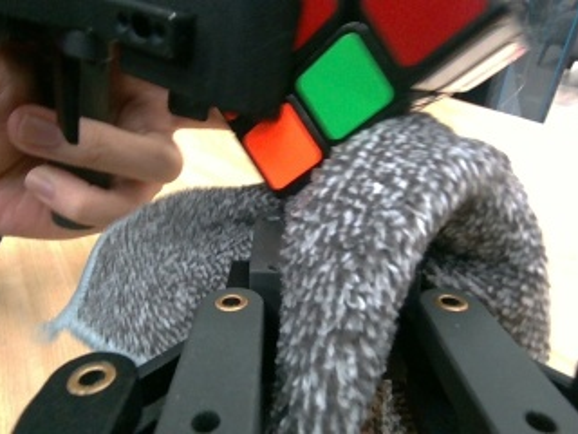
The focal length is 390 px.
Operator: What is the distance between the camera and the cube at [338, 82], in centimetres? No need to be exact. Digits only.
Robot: 7
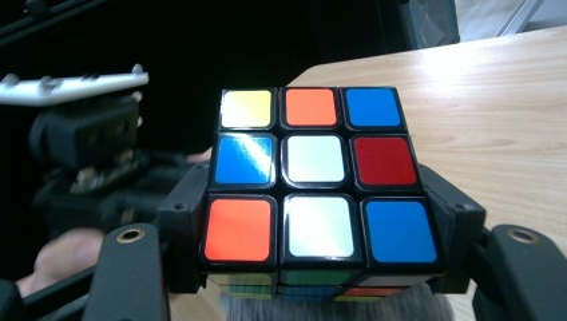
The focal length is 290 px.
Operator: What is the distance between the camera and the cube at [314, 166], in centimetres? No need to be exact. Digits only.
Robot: 8
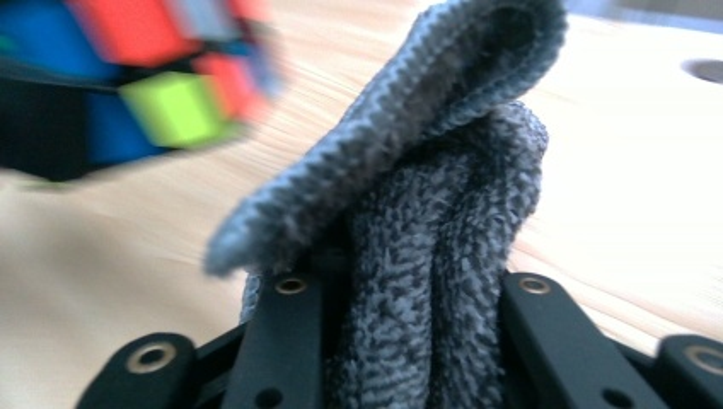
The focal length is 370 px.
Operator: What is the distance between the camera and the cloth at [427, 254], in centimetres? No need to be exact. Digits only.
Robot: 8
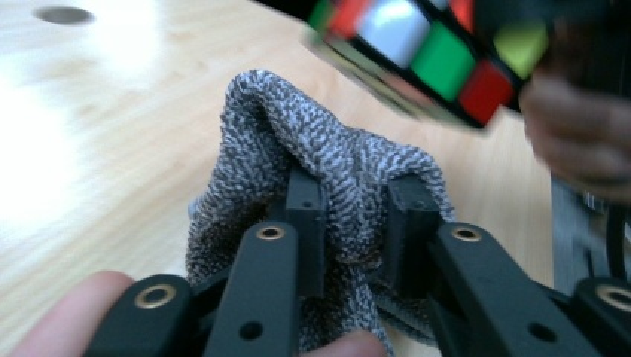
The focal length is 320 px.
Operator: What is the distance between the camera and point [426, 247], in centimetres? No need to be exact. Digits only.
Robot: 8
